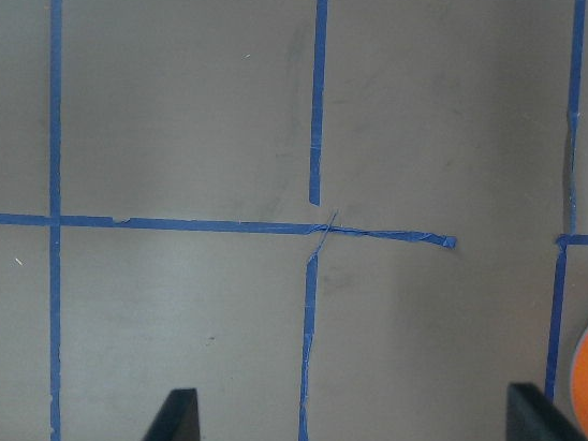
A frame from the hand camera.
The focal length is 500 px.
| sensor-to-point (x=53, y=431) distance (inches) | 19.7 |
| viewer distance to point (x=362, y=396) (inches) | 19.2 |
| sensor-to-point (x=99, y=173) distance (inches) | 18.7 |
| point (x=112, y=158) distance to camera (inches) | 18.6 |
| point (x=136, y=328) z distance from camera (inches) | 19.2 |
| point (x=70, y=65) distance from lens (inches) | 18.4 |
